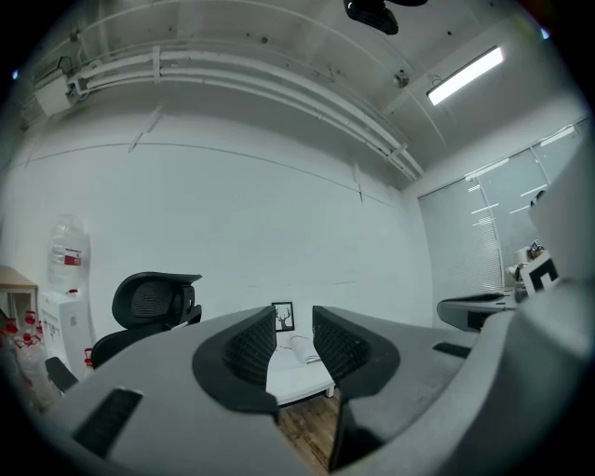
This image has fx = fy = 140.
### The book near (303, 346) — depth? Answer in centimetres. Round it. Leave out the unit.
64

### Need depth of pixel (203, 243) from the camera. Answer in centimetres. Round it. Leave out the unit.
85

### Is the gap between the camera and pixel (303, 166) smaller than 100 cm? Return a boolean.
False

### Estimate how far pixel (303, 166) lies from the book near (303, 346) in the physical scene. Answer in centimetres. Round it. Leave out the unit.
154

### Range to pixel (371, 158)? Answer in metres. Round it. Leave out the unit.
2.23

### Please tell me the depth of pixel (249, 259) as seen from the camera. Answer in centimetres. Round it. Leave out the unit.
96

